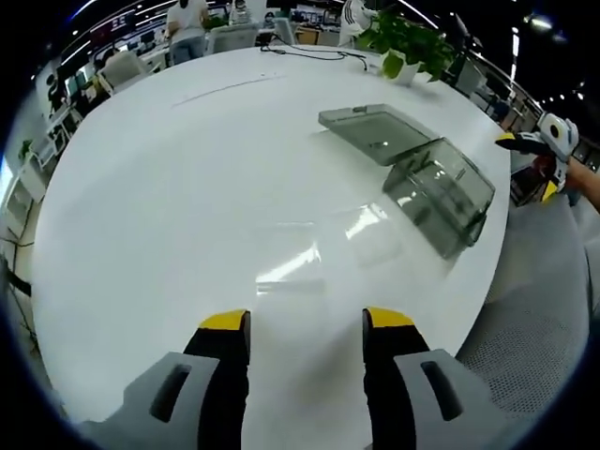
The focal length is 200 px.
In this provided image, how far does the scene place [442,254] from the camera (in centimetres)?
17.4

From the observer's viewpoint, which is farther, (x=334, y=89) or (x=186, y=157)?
(x=334, y=89)

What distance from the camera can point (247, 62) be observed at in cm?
47.0

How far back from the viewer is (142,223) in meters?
0.156

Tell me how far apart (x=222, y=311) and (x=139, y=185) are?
0.627ft

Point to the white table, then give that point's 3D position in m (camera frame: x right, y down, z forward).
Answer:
(170, 187), at (-0.150, -0.041, 0.182)

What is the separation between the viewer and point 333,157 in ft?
0.754

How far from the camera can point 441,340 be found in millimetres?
127

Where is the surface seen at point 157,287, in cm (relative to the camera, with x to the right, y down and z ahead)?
(-12.5, 5.4, 12.9)

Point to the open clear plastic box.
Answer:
(440,192)

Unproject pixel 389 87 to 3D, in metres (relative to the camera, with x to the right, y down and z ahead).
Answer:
(0.262, -0.420, 0.459)

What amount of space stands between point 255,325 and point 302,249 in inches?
2.85

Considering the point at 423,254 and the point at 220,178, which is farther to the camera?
the point at 220,178

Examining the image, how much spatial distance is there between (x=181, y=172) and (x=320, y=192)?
0.164 m

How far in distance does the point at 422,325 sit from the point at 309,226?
0.456 feet

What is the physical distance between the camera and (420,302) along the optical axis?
14.7 centimetres

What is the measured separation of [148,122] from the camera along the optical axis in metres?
0.257

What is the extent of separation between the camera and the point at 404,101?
0.407 metres

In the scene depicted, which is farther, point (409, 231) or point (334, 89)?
point (334, 89)
